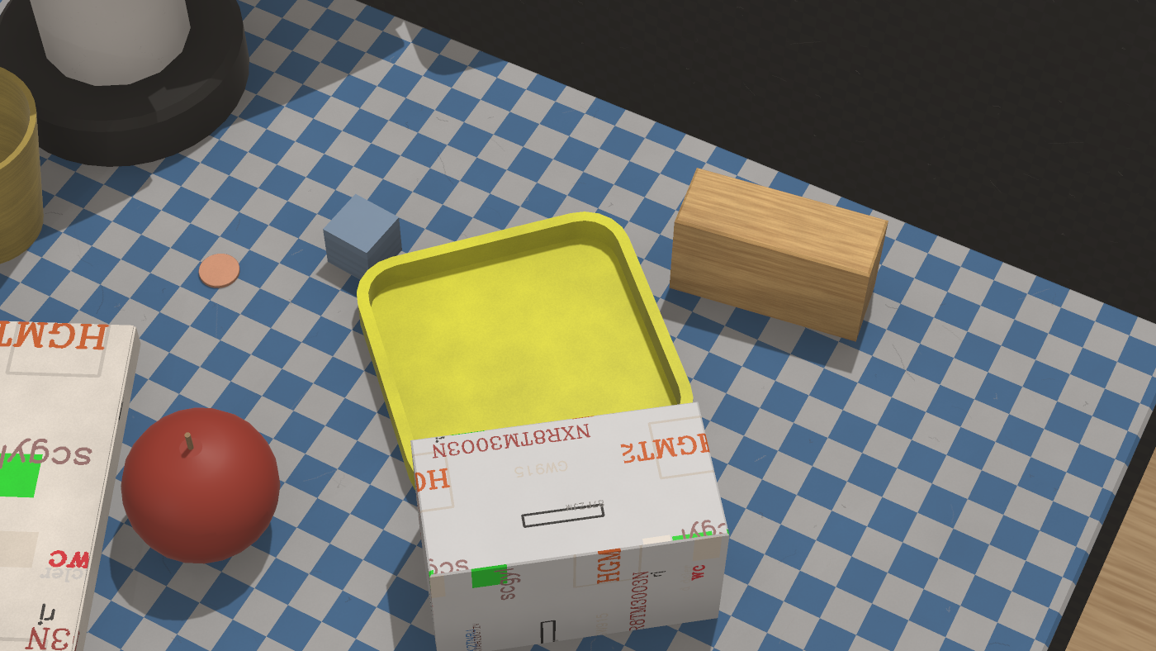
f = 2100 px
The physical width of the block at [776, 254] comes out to 6.2 centimeters.
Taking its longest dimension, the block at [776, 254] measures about 9.7 centimeters.
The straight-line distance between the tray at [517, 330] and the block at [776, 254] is 13.1 centimeters.
